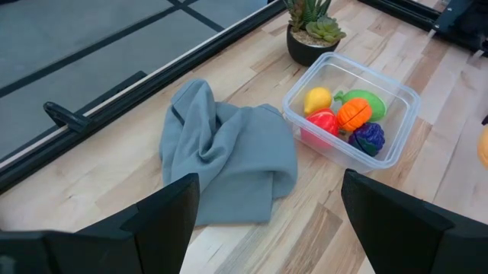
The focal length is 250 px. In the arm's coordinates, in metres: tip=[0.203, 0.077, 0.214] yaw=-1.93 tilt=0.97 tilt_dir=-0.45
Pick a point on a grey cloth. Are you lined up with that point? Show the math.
Grey cloth: at (227, 141)
Spot straight below the gripper: (232, 265)
Gap right in the picture: about -0.016 m
Gap up in the picture: about 0.125 m
Picture right, in the arm's axes = (cos(yaw), sin(yaw)) = (cos(-1.93), sin(-1.93)) = (-0.352, -0.936)
Picture up, in the arm's axes = (-sin(yaw), cos(yaw)) = (0.936, -0.352)
Move = gap right * picture right + gap up * picture up = -0.016 * (-0.352, -0.936) + 0.125 * (0.936, -0.352) = (0.123, -0.029) m
Goal = tip + move = (0.203, 0.077) + (0.123, -0.029) = (0.326, 0.048) m
Length of the move = sqrt(0.123^2 + (-0.029)^2) = 0.126 m
Lined up (within 0.02 m)? 0.126 >= 0.02, so no
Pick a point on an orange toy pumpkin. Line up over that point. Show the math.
Orange toy pumpkin: at (354, 113)
Spot straight below the gripper: (232, 265)
Gap right in the picture: about 0.168 m
Gap up in the picture: about 0.191 m
Picture right, in the arm's axes = (cos(yaw), sin(yaw)) = (cos(-1.93), sin(-1.93)) = (-0.352, -0.936)
Picture up, in the arm's axes = (-sin(yaw), cos(yaw)) = (0.936, -0.352)
Move = gap right * picture right + gap up * picture up = 0.168 * (-0.352, -0.936) + 0.191 * (0.936, -0.352) = (0.120, -0.224) m
Goal = tip + move = (0.203, 0.077) + (0.120, -0.224) = (0.323, -0.147) m
Length of the move = sqrt(0.120^2 + (-0.224)^2) = 0.254 m
Lined up before the move (within 0.02 m)? 0.254 >= 0.02, so no
